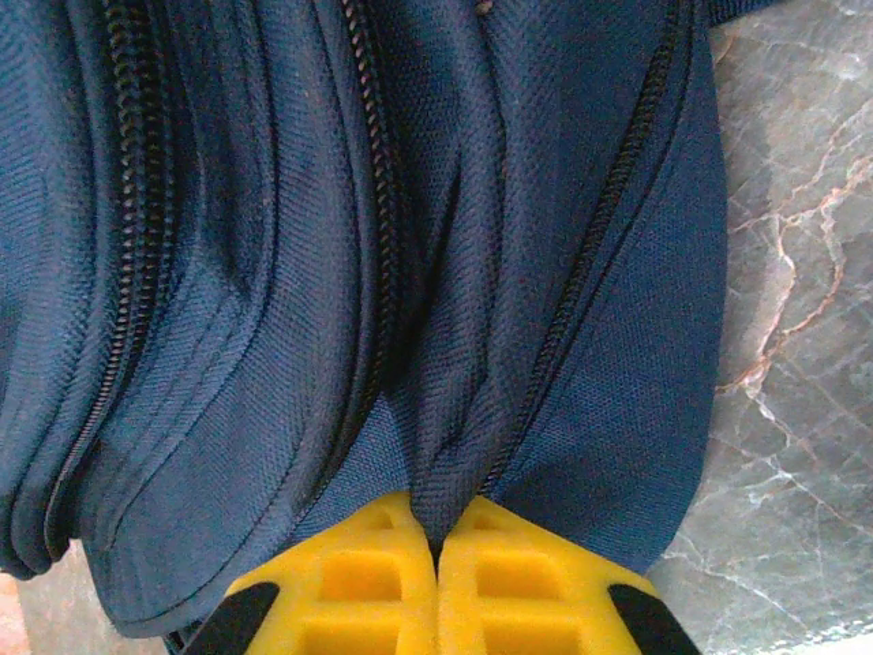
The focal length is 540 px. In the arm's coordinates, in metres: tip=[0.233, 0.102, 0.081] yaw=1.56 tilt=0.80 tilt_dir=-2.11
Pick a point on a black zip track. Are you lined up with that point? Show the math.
Black zip track: pixel (602, 232)
Going straight down, the gripper lands at: (513, 488)
Gap right in the picture ≈ 0.014 m
Gap up in the picture ≈ 0.051 m
Picture right, in the arm's axes = (cos(yaw), sin(yaw)) = (cos(1.56), sin(1.56)) = (0.011, 1.000)
Picture up, in the arm's axes = (-sin(yaw), cos(yaw)) = (-1.000, 0.011)
Move = gap right × picture right + gap up × picture up = 0.014 × (0.011, 1.000) + 0.051 × (-1.000, 0.011) = (-0.051, 0.015) m
Goal = tip + move = (0.233, 0.102) + (-0.051, 0.015) = (0.182, 0.117) m
Distance to move = √((-0.051)² + 0.015²) = 0.053 m
Lined up (within 0.02 m)? 0.053 ≥ 0.02, so no
